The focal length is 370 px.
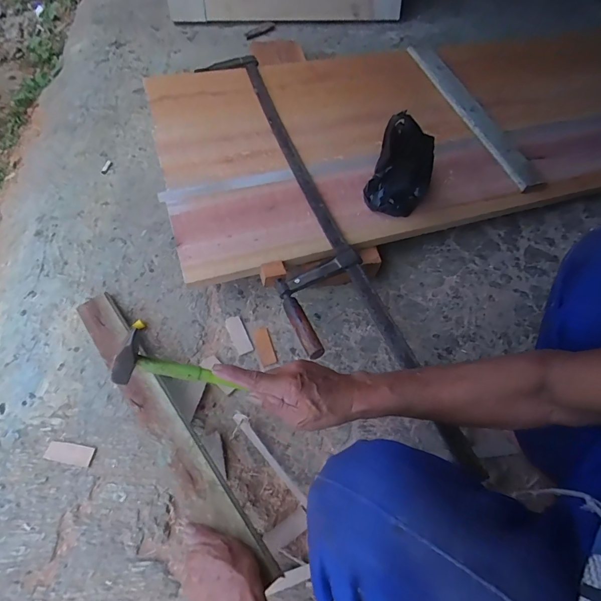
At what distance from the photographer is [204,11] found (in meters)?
1.19

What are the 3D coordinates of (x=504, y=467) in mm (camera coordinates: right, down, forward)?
(355, 291, 642)

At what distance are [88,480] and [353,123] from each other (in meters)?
0.91

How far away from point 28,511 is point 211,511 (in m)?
0.31

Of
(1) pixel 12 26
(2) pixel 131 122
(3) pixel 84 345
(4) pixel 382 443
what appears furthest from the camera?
(1) pixel 12 26

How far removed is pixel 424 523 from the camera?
26.9 cm

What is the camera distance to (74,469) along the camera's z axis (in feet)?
1.94

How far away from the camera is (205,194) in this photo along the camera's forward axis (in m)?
0.76

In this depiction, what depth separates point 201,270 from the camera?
25.92 inches

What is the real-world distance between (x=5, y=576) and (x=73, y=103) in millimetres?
1080

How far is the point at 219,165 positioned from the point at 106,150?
0.36 meters

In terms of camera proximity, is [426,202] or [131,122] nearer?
[426,202]

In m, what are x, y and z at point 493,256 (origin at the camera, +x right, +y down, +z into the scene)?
(0.439, -0.101, 0.840)

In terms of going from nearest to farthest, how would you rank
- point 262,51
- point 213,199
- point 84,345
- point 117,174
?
point 84,345 < point 213,199 < point 117,174 < point 262,51

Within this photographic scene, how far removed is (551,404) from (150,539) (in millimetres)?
575

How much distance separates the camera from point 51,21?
1449 mm

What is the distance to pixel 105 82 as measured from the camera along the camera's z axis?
1.05 metres

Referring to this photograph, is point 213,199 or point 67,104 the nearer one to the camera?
point 213,199

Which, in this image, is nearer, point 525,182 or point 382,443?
point 382,443

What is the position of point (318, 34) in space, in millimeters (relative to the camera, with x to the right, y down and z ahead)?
(59, -884, 1226)

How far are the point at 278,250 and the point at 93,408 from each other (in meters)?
0.43

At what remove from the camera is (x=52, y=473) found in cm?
58.6

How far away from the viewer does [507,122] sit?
1.07 m
